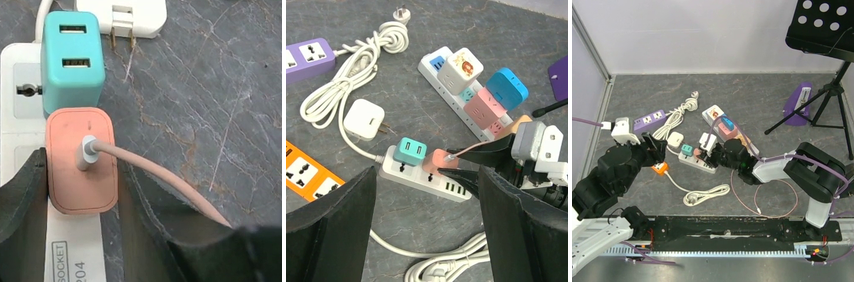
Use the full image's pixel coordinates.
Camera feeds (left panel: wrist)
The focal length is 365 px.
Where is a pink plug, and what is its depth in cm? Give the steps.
Location: (70, 195)
Opposite edges: (77, 108), (85, 213)
Size in pixels = √((85 - 77)² + (213 - 108)²) = 105 px
Physical size ≈ 4.1 cm
Depth = focal length × physical size / size in pixels = 365 × 4.1 / 105 = 14.3 cm
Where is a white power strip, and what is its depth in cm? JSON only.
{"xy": [22, 84], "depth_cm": 20.1}
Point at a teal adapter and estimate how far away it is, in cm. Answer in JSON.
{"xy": [72, 68], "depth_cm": 15.4}
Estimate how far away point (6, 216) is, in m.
0.083
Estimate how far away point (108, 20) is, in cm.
24.8
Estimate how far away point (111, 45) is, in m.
0.258
